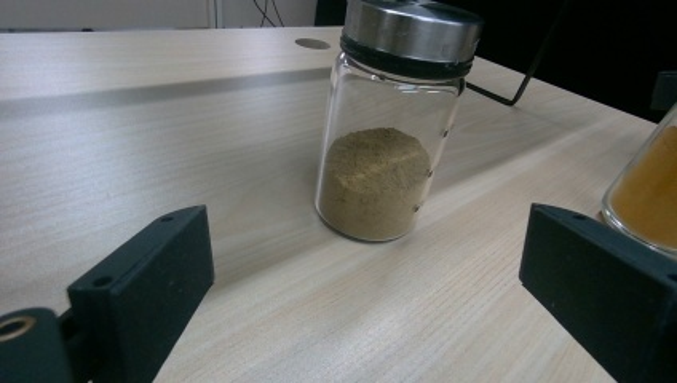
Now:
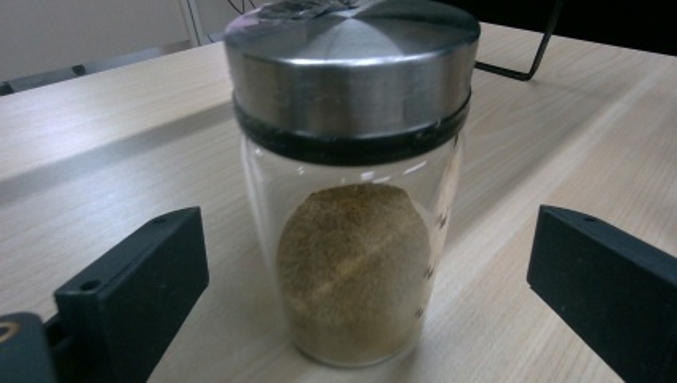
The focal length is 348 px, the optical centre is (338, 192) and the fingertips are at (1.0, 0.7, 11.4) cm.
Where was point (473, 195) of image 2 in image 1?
[457, 168]
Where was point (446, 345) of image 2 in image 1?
[427, 242]
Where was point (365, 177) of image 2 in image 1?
[405, 90]
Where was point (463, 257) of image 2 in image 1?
[446, 200]
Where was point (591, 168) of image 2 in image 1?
[545, 168]
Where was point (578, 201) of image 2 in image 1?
[531, 185]
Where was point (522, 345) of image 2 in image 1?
[478, 250]
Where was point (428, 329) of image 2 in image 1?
[416, 232]
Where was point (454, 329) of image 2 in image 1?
[434, 236]
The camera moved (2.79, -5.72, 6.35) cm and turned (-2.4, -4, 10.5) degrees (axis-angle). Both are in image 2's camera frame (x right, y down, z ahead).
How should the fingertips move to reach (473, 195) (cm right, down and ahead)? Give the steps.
Match in image 1: (457, 168)
Lens distortion: small
Without the rotation = (457, 168) rotated by (2.4, 4, -10.5) degrees = (477, 128)
Shift in y = 128 - 195 = -67 px
Pixels from centre = 128 - 192 = -64 px
Depth = (focal length * move down - pixels from centre * move ahead) / shift = (348 * (-5.72) - (-64) * 6.35) / (-67) = (-1990.56 - (-406.4)) / (-67) = -1584.16 / (-67) = 23.6 cm
Right of the camera = (x - centre x) * depth / focal length = (473 - 338) * 23.6 / 348 = 9.2 cm
Down from the camera = (y - centre y) * depth / focal length = (195 - 192) * 23.6 / 348 = 0.2 cm
From the fingertips = (right, down, depth) - fingertips = (9.2, 0.2, 23.6) - (1.0, 0.7, 11.4) = (8.2, -0.5, 12.2) cm
Between the fingers? no
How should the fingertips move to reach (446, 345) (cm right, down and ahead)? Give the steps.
Match in image 1: (427, 242)
Lens distortion: small
Without the rotation = (427, 242) rotated by (2.4, 4, -10.5) degrees = (459, 209)
Shift in y = 209 - 345 = -136 px
Pixels from centre = 209 - 192 = 17 px
Depth = (focal length * move down - pixels from centre * move ahead) / shift = (348 * (-5.72) - 17 * 6.35) / (-136) = (-1990.56 - 107.95) / (-136) = -2098.51 / (-136) = 15.4 cm
Right of the camera = (x - centre x) * depth / focal length = (446 - 338) * 15.4 / 348 = 4.8 cm
Down from the camera = (y - centre y) * depth / focal length = (345 - 192) * 15.4 / 348 = 6.8 cm
From the fingertips = (right, down, depth) - fingertips = (4.8, 6.8, 15.4) - (1.0, 0.7, 11.4) = (3.8, 6.1, 4.0) cm
Between the fingers? no
